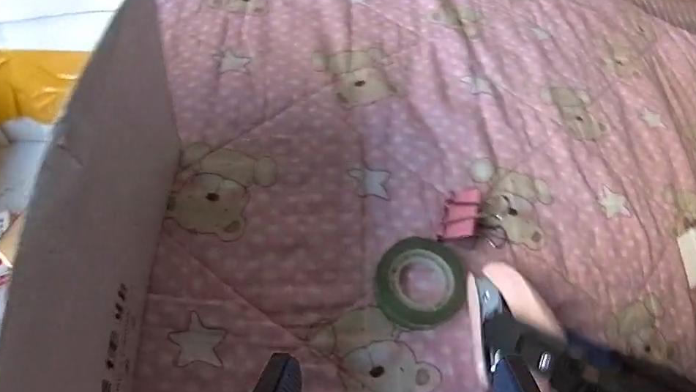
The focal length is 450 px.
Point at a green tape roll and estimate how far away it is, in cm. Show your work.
Position in the image: (405, 311)
Endpoints: (420, 237), (420, 329)
Span in the image = 329 - 237 = 92 px
Actual span ~ 4.8 cm
Distance from the camera = focal length * actual span / span in the image = 450 * 4.8 / 92 = 23.5 cm
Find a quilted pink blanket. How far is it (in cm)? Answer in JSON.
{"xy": [356, 70], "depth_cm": 29.1}
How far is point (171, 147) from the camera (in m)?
0.21
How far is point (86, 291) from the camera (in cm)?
12.0
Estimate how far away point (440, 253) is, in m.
0.24
